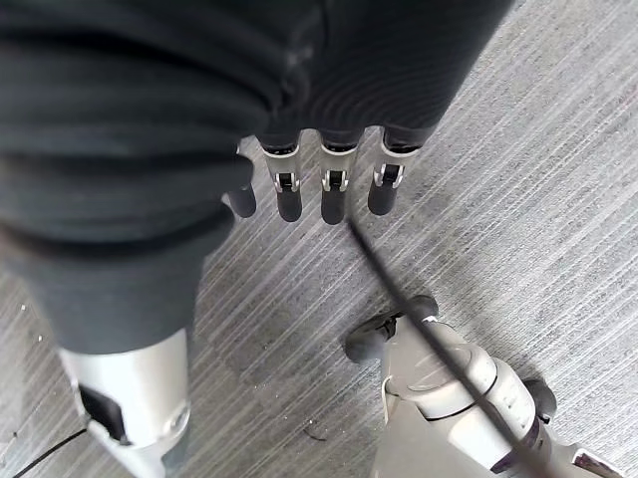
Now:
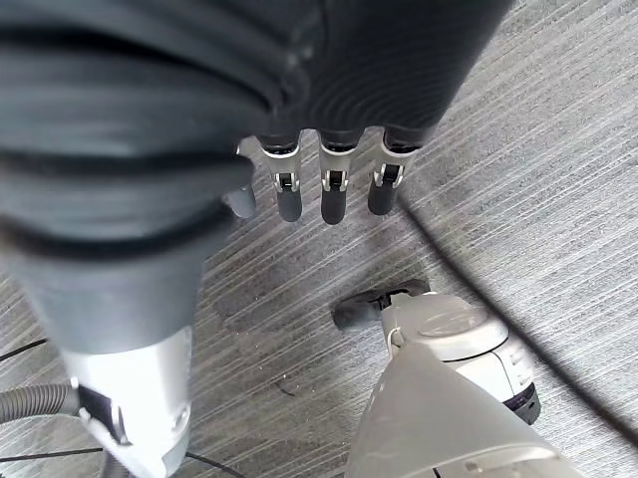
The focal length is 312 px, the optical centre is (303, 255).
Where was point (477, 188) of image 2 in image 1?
[457, 192]
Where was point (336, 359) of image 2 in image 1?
[359, 394]
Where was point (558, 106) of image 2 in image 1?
[519, 93]
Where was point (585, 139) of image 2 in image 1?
[555, 119]
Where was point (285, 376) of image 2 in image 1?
[312, 422]
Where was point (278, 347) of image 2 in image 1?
[298, 392]
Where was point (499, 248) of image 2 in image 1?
[496, 246]
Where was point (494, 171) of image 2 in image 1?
[470, 172]
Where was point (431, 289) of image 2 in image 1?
[436, 301]
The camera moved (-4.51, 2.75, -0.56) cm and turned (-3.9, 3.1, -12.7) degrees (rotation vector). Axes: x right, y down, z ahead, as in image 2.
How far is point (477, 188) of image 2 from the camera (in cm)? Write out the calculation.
Same point in image 1: (457, 192)
Lens distortion: small
Corrected for the turn = (457, 192) rotated by (3.9, -3.1, 12.7) degrees = (451, 205)
Shift in x = 451 - 477 = -26 px
Pixels from centre = 451 - 303 = 148 px
Depth = (focal length * move right - pixels from centre * move ahead) / shift = (312 * (-4.51) - 148 * (-0.56)) / (-26) = (-1407.12 - (-82.88)) / (-26) = -1324.24 / (-26) = 50.9 cm
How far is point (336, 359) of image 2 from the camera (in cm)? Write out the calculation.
Same point in image 1: (359, 394)
Lens distortion: small
Corrected for the turn = (359, 394) rotated by (3.9, -3.1, 12.7) degrees = (312, 375)
Shift in x = 312 - 336 = -24 px
Pixels from centre = 312 - 303 = 9 px
Depth = (focal length * move right - pixels from centre * move ahead) / shift = (312 * (-4.51) - 9 * (-0.56)) / (-24) = (-1407.12 - (-5.04)) / (-24) = -1402.08 / (-24) = 58.4 cm
